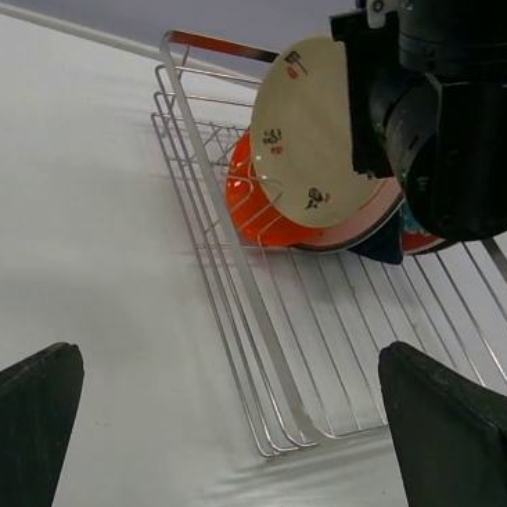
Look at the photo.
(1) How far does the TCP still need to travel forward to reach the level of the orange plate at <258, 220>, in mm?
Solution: The gripper's remaining advance to be level with the orange plate at <258, 220> is 304 millimetres.
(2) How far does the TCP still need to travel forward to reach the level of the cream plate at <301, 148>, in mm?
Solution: The gripper's remaining advance to be level with the cream plate at <301, 148> is 324 millimetres.
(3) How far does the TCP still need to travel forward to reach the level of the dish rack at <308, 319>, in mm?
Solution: The gripper's remaining advance to be level with the dish rack at <308, 319> is 231 millimetres.
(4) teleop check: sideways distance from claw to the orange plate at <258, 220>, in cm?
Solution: The left/right gap between the gripper fingers and the orange plate at <258, 220> measures 1.3 centimetres right.
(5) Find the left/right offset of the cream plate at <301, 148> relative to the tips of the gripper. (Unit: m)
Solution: Measured left/right from the fingertips, the cream plate at <301, 148> sits 0.051 metres right.
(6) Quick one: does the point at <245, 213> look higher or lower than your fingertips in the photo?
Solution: In the photo, the point at <245, 213> appears higher than the fingertips.
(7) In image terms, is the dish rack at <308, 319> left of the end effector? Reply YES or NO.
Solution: NO.
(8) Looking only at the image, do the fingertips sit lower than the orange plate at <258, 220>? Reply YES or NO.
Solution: YES.
